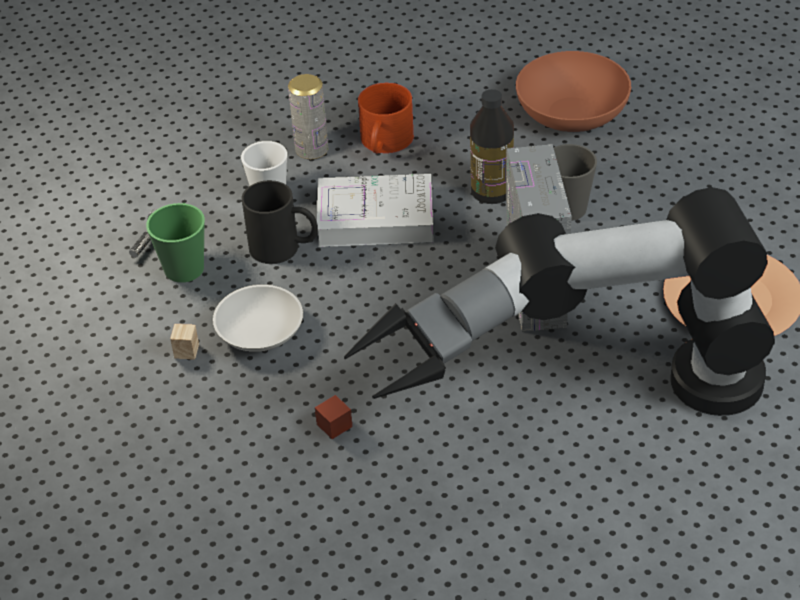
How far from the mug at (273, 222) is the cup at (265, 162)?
around 0.18m
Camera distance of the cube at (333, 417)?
around 2.13m
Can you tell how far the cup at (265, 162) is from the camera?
around 2.49m
